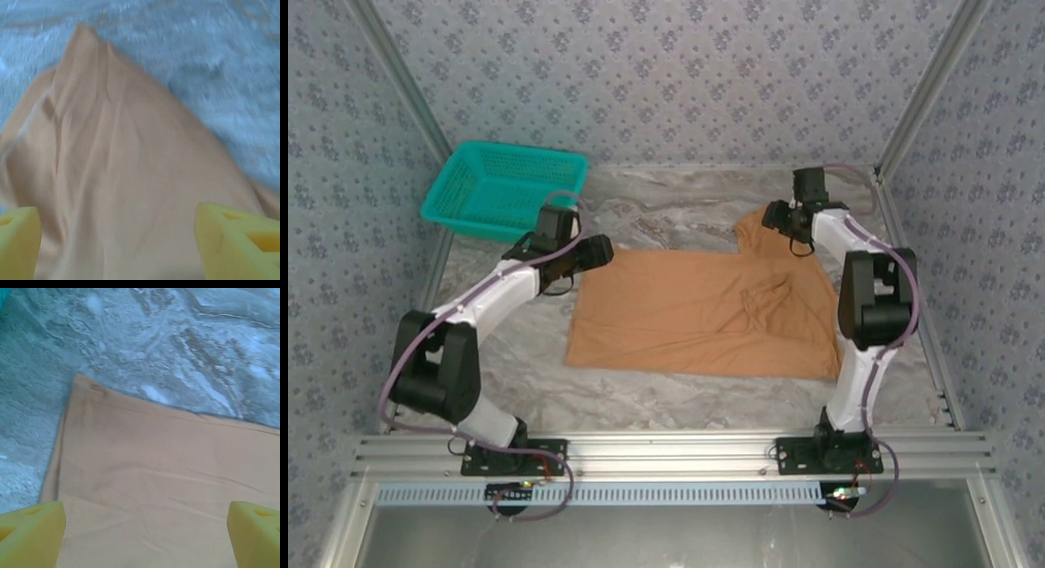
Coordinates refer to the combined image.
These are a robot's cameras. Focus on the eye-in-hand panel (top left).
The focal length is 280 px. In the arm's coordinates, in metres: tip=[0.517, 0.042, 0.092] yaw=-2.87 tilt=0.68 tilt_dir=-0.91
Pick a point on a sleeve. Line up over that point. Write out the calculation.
Sleeve: pixel (120, 156)
Going straight down, the gripper lands at: (152, 195)
Offset right in the image ~ -0.019 m
Offset up in the image ~ 0.023 m
Image right, in the arm's axes = (cos(yaw), sin(yaw)) = (cos(-2.87), sin(-2.87)) = (-0.963, -0.268)
Image up, in the arm's axes = (-sin(yaw), cos(yaw)) = (0.268, -0.963)
Move = offset right * image right + offset up * image up = -0.019 * (-0.963, -0.268) + 0.023 * (0.268, -0.963) = (0.024, -0.017) m
New position = tip + move = (0.517, 0.042) + (0.024, -0.017) = (0.541, 0.025) m
Length of the move = sqrt(0.024**2 + (-0.017)**2) = 0.029 m
Already lined up (within 0.02 m)? 0.029 >= 0.02, so no
